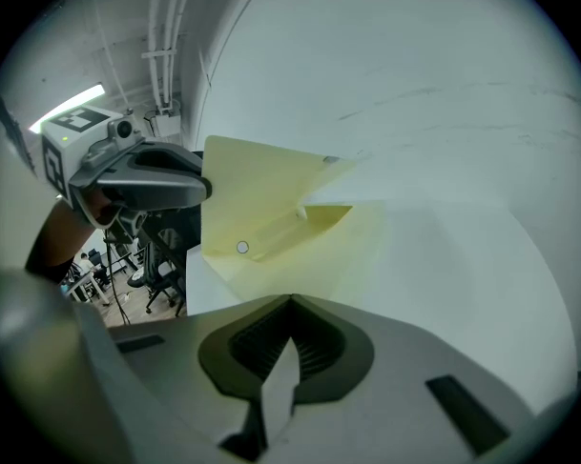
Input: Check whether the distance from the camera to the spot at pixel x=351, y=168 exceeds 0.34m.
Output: yep
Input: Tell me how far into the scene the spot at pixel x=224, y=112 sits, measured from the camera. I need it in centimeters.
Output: That's 102.2cm.
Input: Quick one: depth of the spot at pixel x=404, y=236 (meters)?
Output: 0.224m.
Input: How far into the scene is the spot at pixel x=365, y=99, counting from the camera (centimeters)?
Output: Somewhere near 31.6cm.
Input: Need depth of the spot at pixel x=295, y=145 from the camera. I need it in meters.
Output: 0.630m or so.
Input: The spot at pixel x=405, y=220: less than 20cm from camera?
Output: nope
